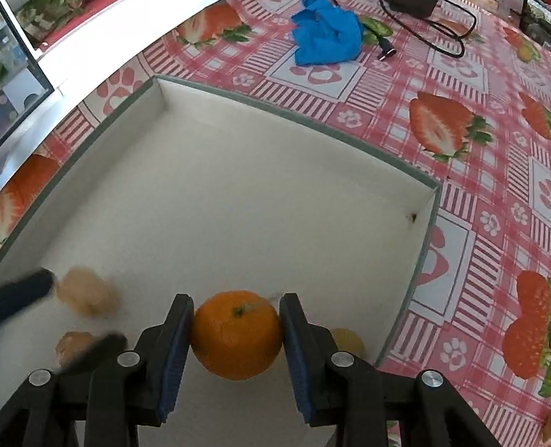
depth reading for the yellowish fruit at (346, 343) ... 124 millimeters
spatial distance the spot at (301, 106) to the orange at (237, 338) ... 183 millimeters
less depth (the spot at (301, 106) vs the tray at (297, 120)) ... the tray at (297, 120)
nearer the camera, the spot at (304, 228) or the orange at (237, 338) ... the orange at (237, 338)
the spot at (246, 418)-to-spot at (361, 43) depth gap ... 143 millimeters
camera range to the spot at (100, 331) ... 141 millimeters
